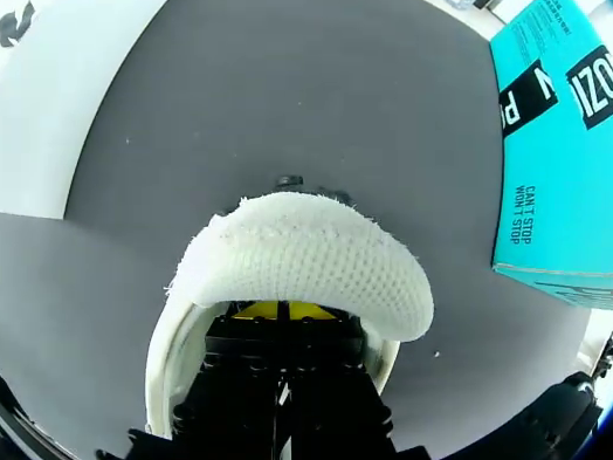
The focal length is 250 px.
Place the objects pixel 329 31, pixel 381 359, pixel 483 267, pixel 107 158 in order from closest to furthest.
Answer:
pixel 381 359, pixel 107 158, pixel 329 31, pixel 483 267

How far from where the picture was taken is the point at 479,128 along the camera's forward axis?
168 mm

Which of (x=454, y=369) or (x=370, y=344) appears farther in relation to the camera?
(x=454, y=369)

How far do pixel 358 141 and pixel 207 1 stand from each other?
0.180 meters

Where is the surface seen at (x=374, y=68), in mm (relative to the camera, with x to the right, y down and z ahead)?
(54, -118, 152)

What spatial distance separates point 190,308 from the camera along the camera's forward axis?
57mm

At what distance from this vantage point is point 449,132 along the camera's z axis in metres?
0.162

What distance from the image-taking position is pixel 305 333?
78 millimetres

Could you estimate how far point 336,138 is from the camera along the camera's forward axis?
5.79 inches

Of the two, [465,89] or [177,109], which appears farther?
[465,89]

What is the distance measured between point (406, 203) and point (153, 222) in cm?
16.1

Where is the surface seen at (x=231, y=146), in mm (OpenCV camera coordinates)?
(-45, -49, 137)

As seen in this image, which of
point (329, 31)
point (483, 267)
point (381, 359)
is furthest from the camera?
point (483, 267)

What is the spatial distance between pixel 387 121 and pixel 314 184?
0.071 meters

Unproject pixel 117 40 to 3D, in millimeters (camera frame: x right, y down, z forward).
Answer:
(-137, -137, 100)

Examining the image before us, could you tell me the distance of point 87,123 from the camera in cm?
11.2

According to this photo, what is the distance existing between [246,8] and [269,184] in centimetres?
15.3

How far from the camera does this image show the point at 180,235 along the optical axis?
133 mm

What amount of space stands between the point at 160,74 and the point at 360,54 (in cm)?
15.0

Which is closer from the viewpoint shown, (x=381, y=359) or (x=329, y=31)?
(x=381, y=359)

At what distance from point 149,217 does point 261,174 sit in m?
0.075

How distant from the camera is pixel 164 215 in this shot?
5.18 inches

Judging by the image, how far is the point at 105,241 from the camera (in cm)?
12.5
